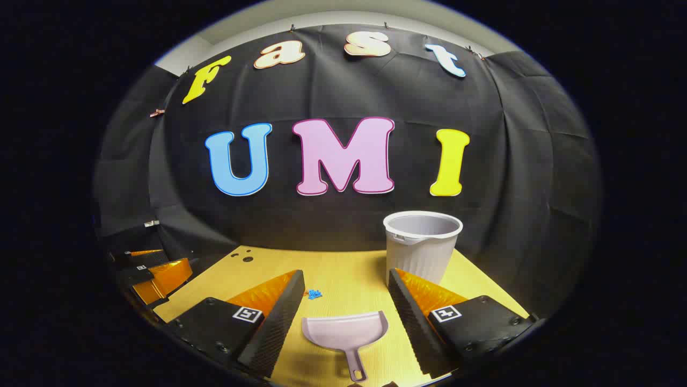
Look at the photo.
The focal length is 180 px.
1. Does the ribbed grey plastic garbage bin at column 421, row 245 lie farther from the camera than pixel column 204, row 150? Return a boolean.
false
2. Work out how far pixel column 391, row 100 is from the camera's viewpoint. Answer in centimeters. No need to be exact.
57 centimeters
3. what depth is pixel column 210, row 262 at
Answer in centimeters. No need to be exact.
66 centimeters
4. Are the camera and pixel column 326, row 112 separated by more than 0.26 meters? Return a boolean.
true
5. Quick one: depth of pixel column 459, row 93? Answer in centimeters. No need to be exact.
53 centimeters
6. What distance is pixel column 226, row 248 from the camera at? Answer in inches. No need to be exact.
28 inches
